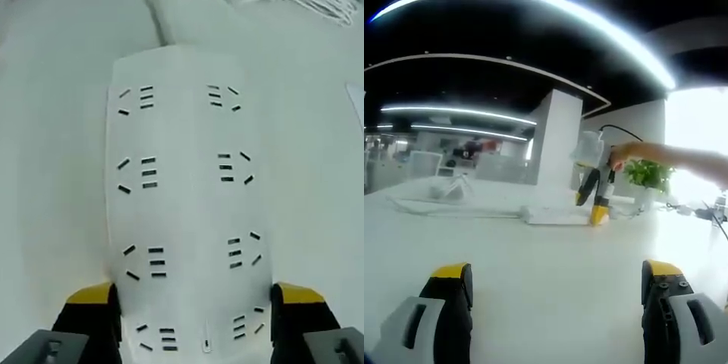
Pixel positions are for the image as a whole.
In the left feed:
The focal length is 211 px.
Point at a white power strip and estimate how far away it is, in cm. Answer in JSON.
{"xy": [187, 187], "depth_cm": 11.0}
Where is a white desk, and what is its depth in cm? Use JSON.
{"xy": [18, 207], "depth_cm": 11.7}
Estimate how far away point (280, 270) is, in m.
0.135
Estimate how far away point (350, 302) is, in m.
0.142
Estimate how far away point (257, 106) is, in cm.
14.6
